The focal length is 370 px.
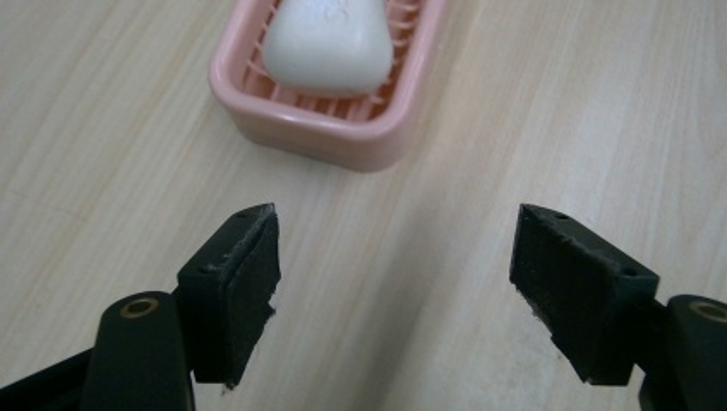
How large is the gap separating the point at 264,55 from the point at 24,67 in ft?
0.48

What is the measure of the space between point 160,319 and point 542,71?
0.606 feet

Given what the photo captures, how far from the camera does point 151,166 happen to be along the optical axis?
0.18 m

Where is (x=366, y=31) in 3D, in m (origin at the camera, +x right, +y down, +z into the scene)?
(0.001, -0.063, 0.134)

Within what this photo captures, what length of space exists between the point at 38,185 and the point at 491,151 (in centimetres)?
21.4

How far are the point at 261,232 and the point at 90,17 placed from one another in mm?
198

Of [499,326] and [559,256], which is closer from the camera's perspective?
[559,256]

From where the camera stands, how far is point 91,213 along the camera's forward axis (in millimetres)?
172

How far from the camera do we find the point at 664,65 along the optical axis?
17.3 centimetres

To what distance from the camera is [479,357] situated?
5.87 inches

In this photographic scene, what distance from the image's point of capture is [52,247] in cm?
16.9

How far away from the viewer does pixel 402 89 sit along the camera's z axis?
0.466 feet

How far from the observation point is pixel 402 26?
0.545 feet

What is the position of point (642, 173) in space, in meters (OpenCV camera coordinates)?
(0.123, -0.014, 0.163)

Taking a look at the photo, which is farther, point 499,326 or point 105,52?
point 105,52

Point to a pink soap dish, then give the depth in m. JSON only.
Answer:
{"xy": [283, 129], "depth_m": 0.151}

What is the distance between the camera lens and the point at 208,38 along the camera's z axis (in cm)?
19.1

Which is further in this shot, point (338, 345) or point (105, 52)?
point (105, 52)
